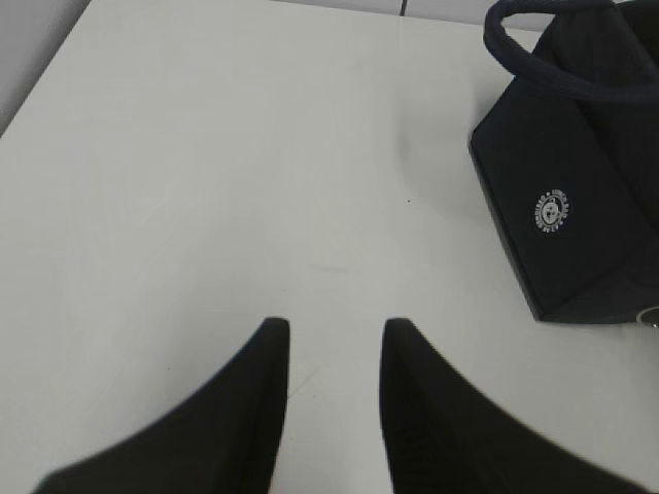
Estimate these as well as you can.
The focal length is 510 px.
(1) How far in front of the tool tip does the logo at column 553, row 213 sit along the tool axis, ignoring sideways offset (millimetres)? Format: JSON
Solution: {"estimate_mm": 261}
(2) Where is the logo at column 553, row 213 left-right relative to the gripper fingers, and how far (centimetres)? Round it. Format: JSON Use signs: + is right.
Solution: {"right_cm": 16}
